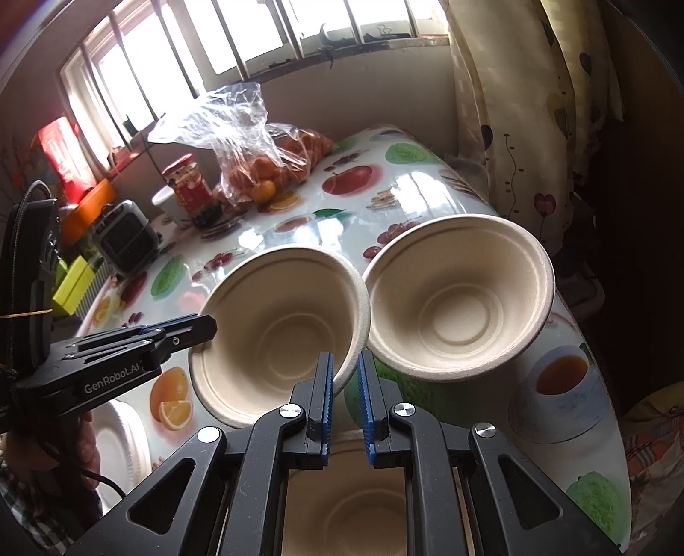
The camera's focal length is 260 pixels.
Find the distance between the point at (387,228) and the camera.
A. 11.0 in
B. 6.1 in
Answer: A.
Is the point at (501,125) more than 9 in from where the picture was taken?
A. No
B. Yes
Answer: B.
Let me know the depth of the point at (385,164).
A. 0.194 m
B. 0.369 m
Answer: B.
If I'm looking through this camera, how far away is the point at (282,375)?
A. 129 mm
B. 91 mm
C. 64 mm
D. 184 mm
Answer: D.
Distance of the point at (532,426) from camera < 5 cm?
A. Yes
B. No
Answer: B.
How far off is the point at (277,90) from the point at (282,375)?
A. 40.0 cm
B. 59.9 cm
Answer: B.
